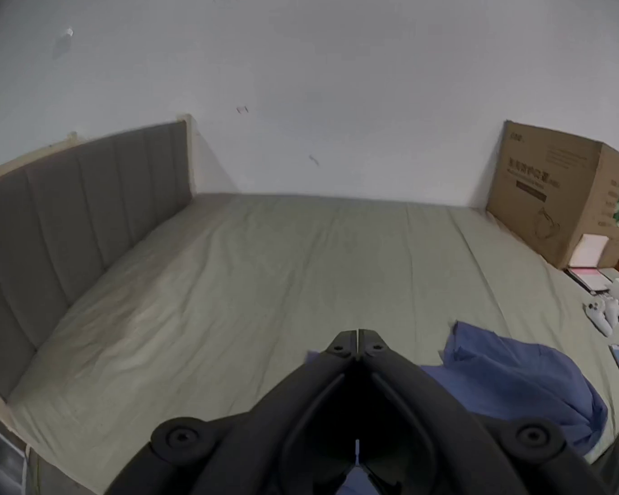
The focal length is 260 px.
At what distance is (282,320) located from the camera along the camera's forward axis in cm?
50.2

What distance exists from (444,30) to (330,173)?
2.832 feet

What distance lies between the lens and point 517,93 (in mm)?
817

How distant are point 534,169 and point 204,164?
1496mm

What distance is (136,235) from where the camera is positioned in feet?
2.479

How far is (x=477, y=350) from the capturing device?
39.9 cm

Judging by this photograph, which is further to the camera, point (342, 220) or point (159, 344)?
point (342, 220)

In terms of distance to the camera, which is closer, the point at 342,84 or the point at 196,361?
the point at 196,361

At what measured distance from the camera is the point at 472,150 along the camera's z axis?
101.3 centimetres

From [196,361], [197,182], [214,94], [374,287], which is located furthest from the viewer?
[197,182]

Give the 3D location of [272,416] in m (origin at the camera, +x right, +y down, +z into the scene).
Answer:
(-0.012, 0.046, 0.061)

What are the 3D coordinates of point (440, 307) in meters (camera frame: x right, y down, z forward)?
(0.290, 0.142, 0.518)

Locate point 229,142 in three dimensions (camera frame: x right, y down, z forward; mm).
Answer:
(-382, -466, 1086)

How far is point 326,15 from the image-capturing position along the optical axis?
0.776 meters

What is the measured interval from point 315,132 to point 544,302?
1.064m

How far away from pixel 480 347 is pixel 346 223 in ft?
2.025

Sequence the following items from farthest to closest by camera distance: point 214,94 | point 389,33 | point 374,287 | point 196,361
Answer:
point 214,94, point 389,33, point 374,287, point 196,361

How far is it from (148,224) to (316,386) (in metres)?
0.957

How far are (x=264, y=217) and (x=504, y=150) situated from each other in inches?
46.29

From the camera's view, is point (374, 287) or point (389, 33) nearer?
point (374, 287)

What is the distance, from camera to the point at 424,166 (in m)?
1.079

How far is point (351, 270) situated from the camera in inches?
25.76

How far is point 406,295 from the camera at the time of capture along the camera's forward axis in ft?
1.843
